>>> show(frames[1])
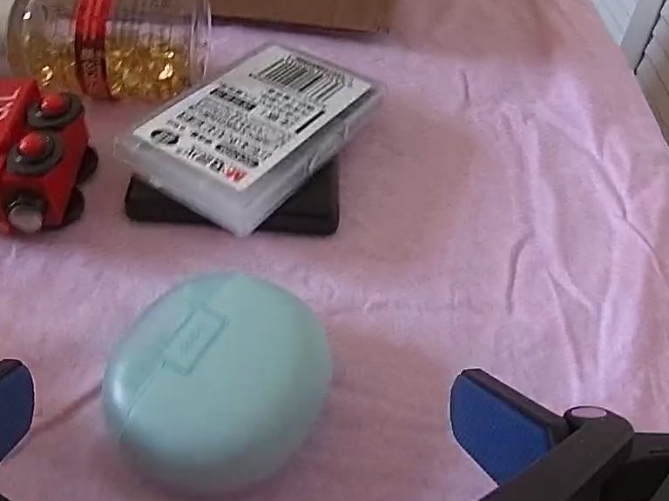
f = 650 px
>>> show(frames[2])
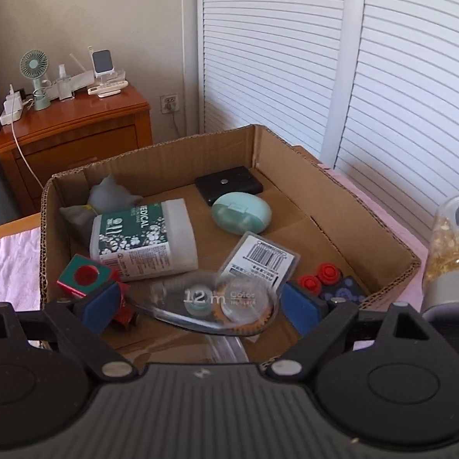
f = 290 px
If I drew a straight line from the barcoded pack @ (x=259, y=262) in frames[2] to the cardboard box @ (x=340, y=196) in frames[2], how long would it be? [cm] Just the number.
9.4

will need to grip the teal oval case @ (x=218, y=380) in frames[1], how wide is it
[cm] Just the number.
5.0

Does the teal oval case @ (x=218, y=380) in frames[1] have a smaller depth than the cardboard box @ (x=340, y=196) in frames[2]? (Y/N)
Y.

